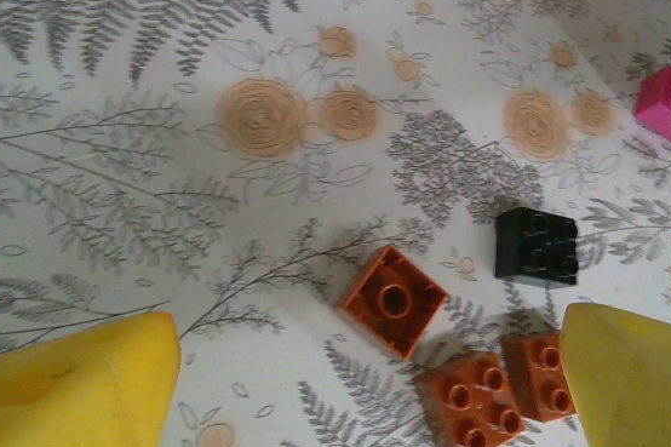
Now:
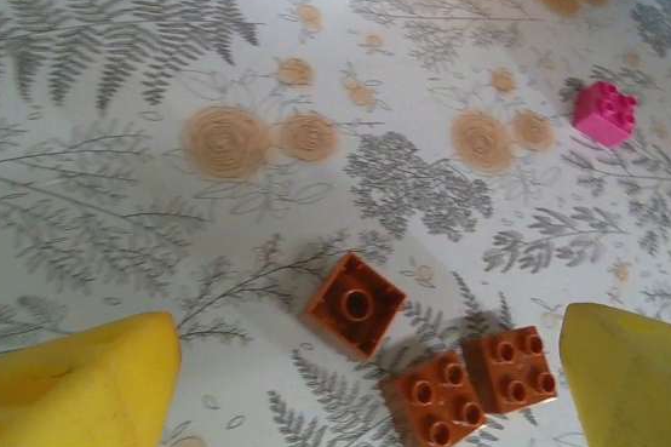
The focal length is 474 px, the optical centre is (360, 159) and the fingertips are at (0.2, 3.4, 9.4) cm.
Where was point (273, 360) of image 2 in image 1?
[304, 350]
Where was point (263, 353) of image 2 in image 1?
[295, 342]
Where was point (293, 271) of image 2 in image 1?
[329, 259]
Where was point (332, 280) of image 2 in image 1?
[369, 274]
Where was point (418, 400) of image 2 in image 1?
[454, 404]
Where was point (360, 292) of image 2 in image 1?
[398, 287]
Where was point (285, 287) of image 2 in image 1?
[319, 275]
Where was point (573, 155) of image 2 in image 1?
[636, 141]
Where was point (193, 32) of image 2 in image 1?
out of view
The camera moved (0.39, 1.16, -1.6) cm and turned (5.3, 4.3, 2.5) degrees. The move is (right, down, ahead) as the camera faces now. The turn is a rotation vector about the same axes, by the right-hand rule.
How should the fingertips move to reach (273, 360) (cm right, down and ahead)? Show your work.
Match in image 1: (304, 350)
Lens distortion: small
With the camera's turn undone = (304, 350) rotated by (-5.3, -4.3, -2.5) degrees = (274, 409)
Shift in y = 409 − 360 = 49 px
Pixels from centre = 409 − 159 = 250 px
Depth = (focal length × move down − pixels from centre × move ahead) ÷ shift = (474 × 1.16 − 250 × (-1.6)) ÷ 49 = (549.84 − (-400)) ÷ 49 = 949.84 ÷ 49 = 19.4 cm
Right of the camera = (x − centre x) × depth ÷ focal length = (273 − 360) × 19.4 ÷ 474 = -3.6 cm
Down from the camera = (y − centre y) × depth ÷ focal length = (360 − 159) × 19.4 ÷ 474 = 8.2 cm
From the fingertips = (right, down, depth) − fingertips = (-3.6, 8.2, 19.4) − (0.2, 3.4, 9.4) = (-3.8, 4.8, 10.0) cm
Between the fingers? no
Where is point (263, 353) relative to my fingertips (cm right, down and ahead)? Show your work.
Match in image 1: (295, 342)
Lens distortion: small
With the camera's turn undone = (295, 342) rotated by (-5.3, -4.3, -2.5) degrees = (264, 401)
Shift in y = 401 − 353 = 48 px
Pixels from centre = 401 − 159 = 242 px
Depth = (focal length × move down − pixels from centre × move ahead) ÷ shift = (474 × 1.16 − 242 × (-1.6)) ÷ 48 = (549.84 − (-387.2)) ÷ 48 = 937.04 ÷ 48 = 19.5 cm
Right of the camera = (x − centre x) × depth ÷ focal length = (263 − 360) × 19.5 ÷ 474 = -4.0 cm
Down from the camera = (y − centre y) × depth ÷ focal length = (353 − 159) × 19.5 ÷ 474 = 8.0 cm
From the fingertips = (right, down, depth) − fingertips = (-4.0, 8.0, 19.5) − (0.2, 3.4, 9.4) = (-4.2, 4.6, 10.1) cm
Between the fingers? no
